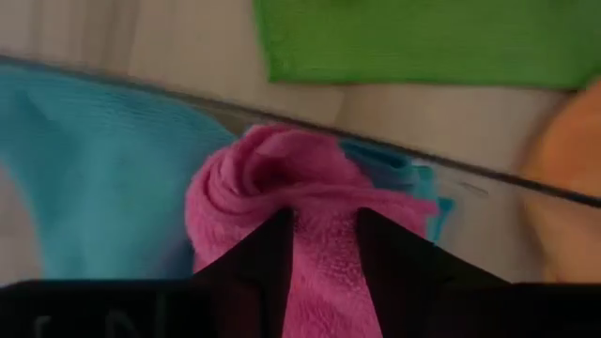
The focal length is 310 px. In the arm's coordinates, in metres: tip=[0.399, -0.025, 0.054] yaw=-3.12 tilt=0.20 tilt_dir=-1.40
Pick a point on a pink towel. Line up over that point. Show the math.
Pink towel: pixel (324, 282)
Spot straight below the gripper: (329, 217)
Error right in the picture: about -0.002 m
Error up in the picture: about -0.028 m
Picture right, in the arm's axes = (cos(yaw), sin(yaw)) = (cos(-3.12), sin(-3.12)) = (-1.000, -0.022)
Picture up, in the arm's axes = (-sin(yaw), cos(yaw)) = (0.022, -1.000)
Move = error right * picture right + error up * picture up = -0.002 * (-1.000, -0.022) + (-0.028) * (0.022, -1.000) = (0.001, 0.028) m
Target = tip + move = (0.399, -0.025) + (0.001, 0.028) = (0.400, 0.003) m
Distance to move = sqrt(0.001^2 + 0.028^2) = 0.028 m
Already lined up (within 0.02 m)? 0.028 >= 0.02, so no
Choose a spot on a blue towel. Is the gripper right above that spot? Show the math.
Blue towel: pixel (94, 160)
Spot straight below the gripper: (329, 217)
Error right in the picture: about -0.120 m
Error up in the picture: about 0.019 m
Picture right, in the arm's axes = (cos(yaw), sin(yaw)) = (cos(-3.12), sin(-3.12)) = (-1.000, -0.022)
Picture up, in the arm's axes = (-sin(yaw), cos(yaw)) = (0.022, -1.000)
Move = error right * picture right + error up * picture up = -0.120 * (-1.000, -0.022) + 0.019 * (0.022, -1.000) = (0.120, -0.016) m
Target = tip + move = (0.399, -0.025) + (0.120, -0.016) = (0.519, -0.041) m
Distance to move = sqrt(0.120^2 + (-0.016)^2) = 0.121 m
Lined up (within 0.02 m)? 0.121 >= 0.02, so no
